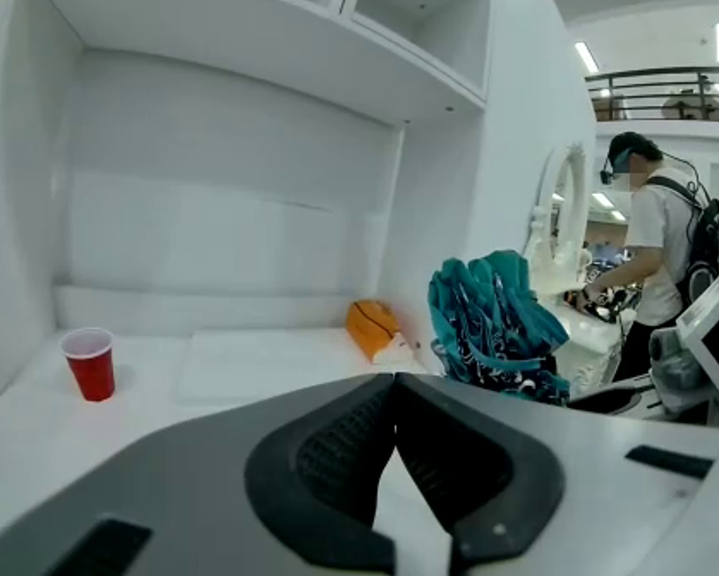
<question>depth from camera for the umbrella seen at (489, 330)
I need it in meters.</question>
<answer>approximately 0.144 meters</answer>
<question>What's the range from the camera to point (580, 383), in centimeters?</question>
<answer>approximately 67.9 centimeters</answer>
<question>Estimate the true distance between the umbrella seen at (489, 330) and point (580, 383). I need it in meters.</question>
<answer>approximately 0.901 meters</answer>
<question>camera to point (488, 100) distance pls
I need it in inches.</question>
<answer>approximately 13.7 inches</answer>
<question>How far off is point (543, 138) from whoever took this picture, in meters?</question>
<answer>approximately 0.852 meters</answer>
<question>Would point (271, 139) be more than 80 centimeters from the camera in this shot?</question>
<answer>no</answer>
